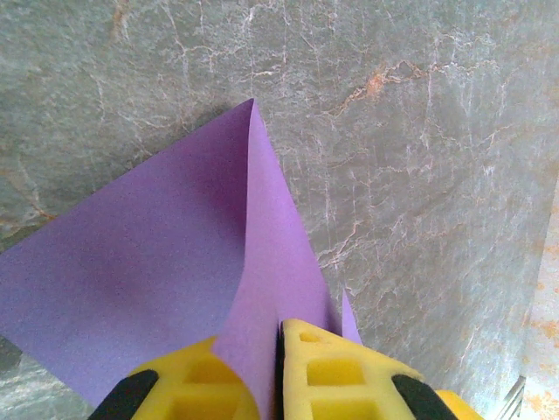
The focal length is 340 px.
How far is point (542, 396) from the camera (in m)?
0.62
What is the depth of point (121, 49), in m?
0.09
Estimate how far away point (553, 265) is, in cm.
59.9
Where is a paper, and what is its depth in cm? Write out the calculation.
Position in the image: (189, 251)
Opposite edges: (59, 378), (304, 229)
Apparent span = √((304 − 59)² + (378 − 229)²) = 287 px
Actual span ≈ 9.9 cm
Depth = focal length × actual span / apparent span = 340 × 9.9 / 287 = 11.7 cm
